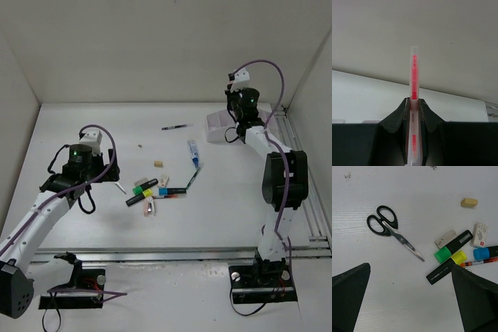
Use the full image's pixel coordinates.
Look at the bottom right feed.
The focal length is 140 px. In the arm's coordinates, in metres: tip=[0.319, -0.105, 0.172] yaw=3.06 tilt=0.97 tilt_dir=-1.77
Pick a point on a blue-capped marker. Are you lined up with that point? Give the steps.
Blue-capped marker: pixel (494, 251)
Going straight down, the gripper lands at: (400, 264)
Error right in the picture ≈ 0.224 m
Error up in the picture ≈ 0.032 m
Picture right, in the arm's axes = (cos(yaw), sin(yaw)) = (cos(3.06), sin(3.06)) = (-0.997, 0.082)
Picture up, in the arm's axes = (-sin(yaw), cos(yaw)) = (-0.082, -0.997)
Move = error right × picture right + error up × picture up = 0.224 × (-0.997, 0.082) + 0.032 × (-0.082, -0.997) = (-0.226, -0.014) m
Goal = tip + move = (0.319, -0.105) + (-0.226, -0.014) = (0.093, -0.119) m
Distance to move = √((-0.226)² + (-0.014)²) = 0.226 m
Lined up (within 0.02 m)? 0.226 ≥ 0.02, so no
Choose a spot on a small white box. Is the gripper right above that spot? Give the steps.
Small white box: pixel (480, 235)
Going straight down, the gripper lands at: (400, 264)
Error right in the picture ≈ 0.186 m
Error up in the picture ≈ 0.070 m
Picture right, in the arm's axes = (cos(yaw), sin(yaw)) = (cos(3.06), sin(3.06)) = (-0.997, 0.082)
Picture up, in the arm's axes = (-sin(yaw), cos(yaw)) = (-0.082, -0.997)
Move = error right × picture right + error up × picture up = 0.186 × (-0.997, 0.082) + 0.070 × (-0.082, -0.997) = (-0.191, -0.055) m
Goal = tip + move = (0.319, -0.105) + (-0.191, -0.055) = (0.128, -0.160) m
Distance to move = √((-0.191)² + (-0.055)²) = 0.199 m
Lined up (within 0.02 m)? 0.199 ≥ 0.02, so no
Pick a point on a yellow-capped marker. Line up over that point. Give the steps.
Yellow-capped marker: pixel (444, 268)
Going straight down, the gripper lands at: (400, 264)
Error right in the picture ≈ 0.098 m
Error up in the picture ≈ -0.010 m
Picture right, in the arm's axes = (cos(yaw), sin(yaw)) = (cos(3.06), sin(3.06)) = (-0.997, 0.082)
Picture up, in the arm's axes = (-sin(yaw), cos(yaw)) = (-0.082, -0.997)
Move = error right × picture right + error up × picture up = 0.098 × (-0.997, 0.082) + (-0.010) × (-0.082, -0.997) = (-0.097, 0.018) m
Goal = tip + move = (0.319, -0.105) + (-0.097, 0.018) = (0.222, -0.087) m
Distance to move = √((-0.097)² + 0.018²) = 0.099 m
Lined up before moving (within 0.02 m)? 0.099 ≥ 0.02, so no
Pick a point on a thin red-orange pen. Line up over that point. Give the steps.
Thin red-orange pen: pixel (482, 261)
Going straight down, the gripper lands at: (400, 264)
Error right in the picture ≈ 0.197 m
Error up in the picture ≈ 0.007 m
Picture right, in the arm's axes = (cos(yaw), sin(yaw)) = (cos(3.06), sin(3.06)) = (-0.997, 0.082)
Picture up, in the arm's axes = (-sin(yaw), cos(yaw)) = (-0.082, -0.997)
Move = error right × picture right + error up × picture up = 0.197 × (-0.997, 0.082) + 0.007 × (-0.082, -0.997) = (-0.197, 0.009) m
Goal = tip + move = (0.319, -0.105) + (-0.197, 0.009) = (0.122, -0.096) m
Distance to move = √((-0.197)² + 0.009²) = 0.197 m
Lined up before moving (within 0.02 m)? 0.197 ≥ 0.02, so no
